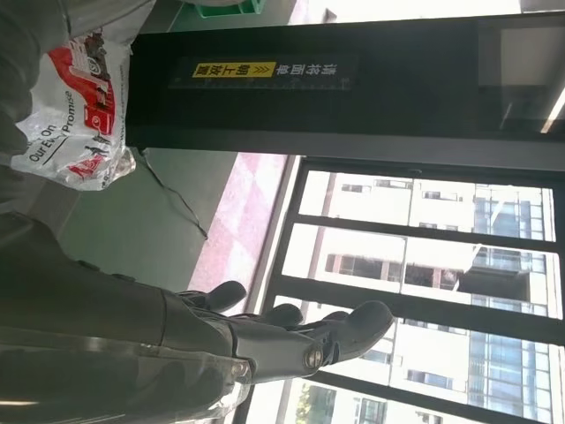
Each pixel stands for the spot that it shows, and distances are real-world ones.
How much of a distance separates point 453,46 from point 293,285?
2814 millimetres

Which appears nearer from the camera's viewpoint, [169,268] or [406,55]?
[406,55]

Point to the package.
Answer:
[76, 109]

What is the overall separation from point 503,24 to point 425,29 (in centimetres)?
6.4

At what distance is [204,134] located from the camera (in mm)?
372

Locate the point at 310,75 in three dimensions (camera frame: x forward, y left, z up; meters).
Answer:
(0.359, -0.026, 0.129)

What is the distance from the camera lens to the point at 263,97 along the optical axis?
36.3 cm

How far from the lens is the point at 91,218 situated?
1.594ft

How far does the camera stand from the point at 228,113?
365 mm

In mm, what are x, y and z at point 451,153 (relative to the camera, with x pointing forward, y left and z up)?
(307, -138, 48)

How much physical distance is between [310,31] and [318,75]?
0.214ft

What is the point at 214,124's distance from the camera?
364mm

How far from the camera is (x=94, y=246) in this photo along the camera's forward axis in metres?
0.497

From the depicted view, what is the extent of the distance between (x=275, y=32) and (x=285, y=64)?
52mm

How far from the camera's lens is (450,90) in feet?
1.020

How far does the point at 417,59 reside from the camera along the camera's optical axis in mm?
334

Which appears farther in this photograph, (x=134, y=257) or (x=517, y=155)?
(x=134, y=257)

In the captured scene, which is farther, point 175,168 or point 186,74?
point 175,168
